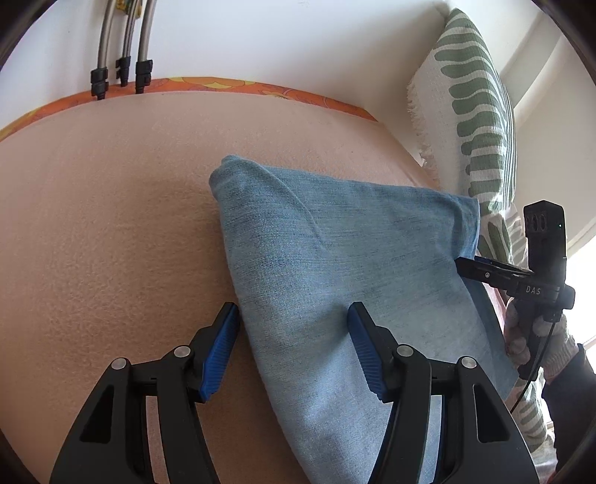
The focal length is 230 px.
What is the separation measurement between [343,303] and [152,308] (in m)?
0.10

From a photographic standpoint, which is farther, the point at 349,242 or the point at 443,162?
the point at 443,162

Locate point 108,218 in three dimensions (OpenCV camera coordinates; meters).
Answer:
(-0.117, -0.017, 0.108)

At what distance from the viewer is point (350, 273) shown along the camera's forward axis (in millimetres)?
128

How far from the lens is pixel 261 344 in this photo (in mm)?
93

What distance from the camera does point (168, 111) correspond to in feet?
0.60

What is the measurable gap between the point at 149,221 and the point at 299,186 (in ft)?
0.31

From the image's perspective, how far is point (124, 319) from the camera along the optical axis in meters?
0.09

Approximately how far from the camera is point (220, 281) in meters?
0.12

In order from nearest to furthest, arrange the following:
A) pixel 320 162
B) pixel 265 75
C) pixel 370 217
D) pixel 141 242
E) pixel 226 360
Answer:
pixel 226 360, pixel 141 242, pixel 370 217, pixel 320 162, pixel 265 75

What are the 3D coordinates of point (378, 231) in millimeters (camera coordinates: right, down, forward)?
(58, -10, 150)

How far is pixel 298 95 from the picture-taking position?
0.33m

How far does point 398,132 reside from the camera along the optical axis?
45.8 centimetres

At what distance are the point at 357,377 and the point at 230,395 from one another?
2.59 inches

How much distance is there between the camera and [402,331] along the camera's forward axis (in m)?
0.13

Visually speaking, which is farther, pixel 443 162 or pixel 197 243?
pixel 443 162

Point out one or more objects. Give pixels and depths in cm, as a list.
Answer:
- peach blanket (112, 223): 10.8 cm

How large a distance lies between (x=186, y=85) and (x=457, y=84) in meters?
0.47
